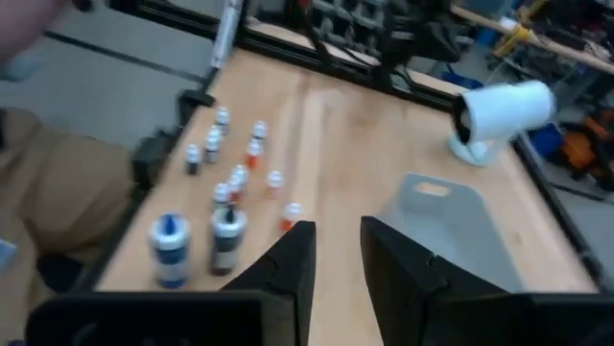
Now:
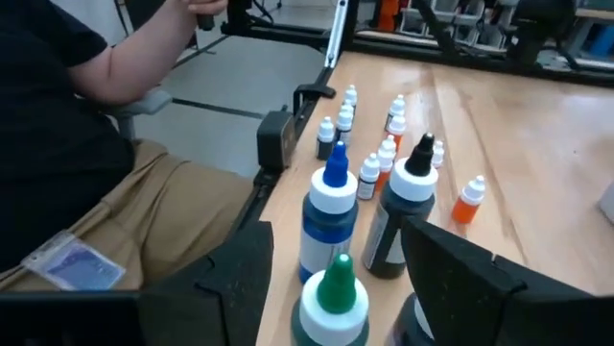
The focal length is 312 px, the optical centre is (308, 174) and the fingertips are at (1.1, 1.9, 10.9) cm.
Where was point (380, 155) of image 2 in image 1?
[232, 180]
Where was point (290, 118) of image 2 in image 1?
[160, 145]
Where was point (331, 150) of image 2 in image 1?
[198, 167]
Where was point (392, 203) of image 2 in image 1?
[216, 236]
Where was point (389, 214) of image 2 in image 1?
[215, 242]
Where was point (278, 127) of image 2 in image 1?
[146, 157]
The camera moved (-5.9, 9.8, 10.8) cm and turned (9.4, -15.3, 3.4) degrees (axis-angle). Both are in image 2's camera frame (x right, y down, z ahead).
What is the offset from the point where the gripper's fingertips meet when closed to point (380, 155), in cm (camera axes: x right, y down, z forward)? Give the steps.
Same point in image 1: (232, 180)
Lens distortion: small
Without the rotation = (232, 180) rotated by (-9.4, 15.3, -3.4) degrees = (318, 233)
Parallax in y = 233 - 155 = 78 px
Pixels from centre = 233 - 174 = 59 px
Depth = (focal length * move down - pixels from centre * move ahead) / parallax = (312 * 9.8 - 59 * 10.8) / 78 = (3057.6 - 637.2) / 78 = 2420.4 / 78 = 31.0 cm
Right of the camera = (x - centre x) * depth / focal length = (380 - 308) * 31.0 / 312 = 7.2 cm
Down from the camera = (y - centre y) * depth / focal length = (155 - 174) * 31.0 / 312 = -1.9 cm
From the fingertips = (right, down, depth) - fingertips = (7.2, -1.9, 31.0) - (1.1, 1.9, 10.9) = (6.1, -3.8, 20.1) cm
Would closing now pinch that exact spot? no
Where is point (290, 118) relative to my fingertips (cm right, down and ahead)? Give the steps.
Same point in image 1: (160, 145)
Lens distortion: small
Without the rotation = (160, 145) rotated by (-9.4, 15.3, -3.4) degrees = (253, 203)
Parallax in y = 203 - 118 = 85 px
Pixels from centre = 203 - 174 = 29 px
Depth = (focal length * move down - pixels from centre * move ahead) / parallax = (312 * 9.8 - 29 * 10.8) / 85 = (3057.6 - 313.2) / 85 = 2744.4 / 85 = 32.3 cm
Right of the camera = (x - centre x) * depth / focal length = (290 - 308) * 32.3 / 312 = -1.9 cm
Down from the camera = (y - centre y) * depth / focal length = (118 - 174) * 32.3 / 312 = -5.8 cm
From the fingertips = (right, down, depth) - fingertips = (-1.9, -5.8, 32.3) - (1.1, 1.9, 10.9) = (-3.0, -7.7, 21.4) cm
Would closing now pinch that exact spot? no
